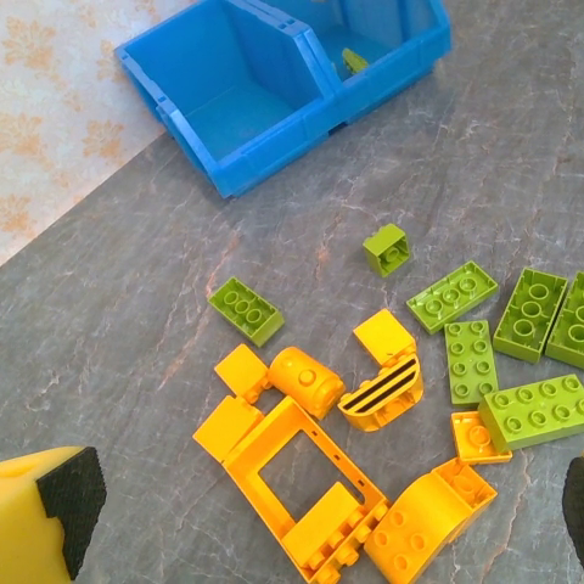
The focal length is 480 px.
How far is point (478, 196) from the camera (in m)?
0.435
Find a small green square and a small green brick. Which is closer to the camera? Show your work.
Small green square: pixel (386, 248), depth ≈ 38.8 cm
Small green brick: pixel (548, 410), depth ≈ 29.1 cm
Compare the depths: 29.1 < 38.8
Closer: small green brick
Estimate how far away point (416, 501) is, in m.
0.268
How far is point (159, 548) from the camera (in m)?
0.330
